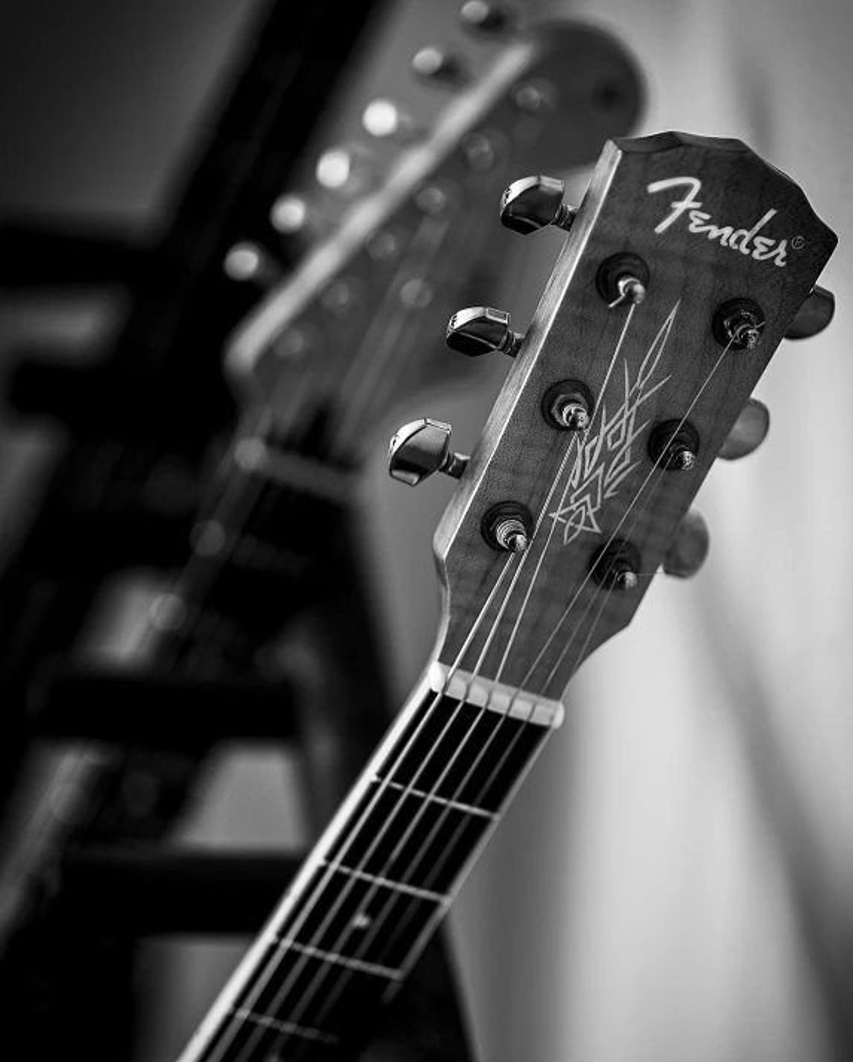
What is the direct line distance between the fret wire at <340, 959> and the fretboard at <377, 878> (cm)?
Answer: ~3.8 centimetres
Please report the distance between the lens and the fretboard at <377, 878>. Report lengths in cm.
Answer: ~69.1 centimetres
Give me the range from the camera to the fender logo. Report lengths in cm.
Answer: ~58.0 centimetres
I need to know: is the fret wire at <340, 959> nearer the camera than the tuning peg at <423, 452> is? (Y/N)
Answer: N
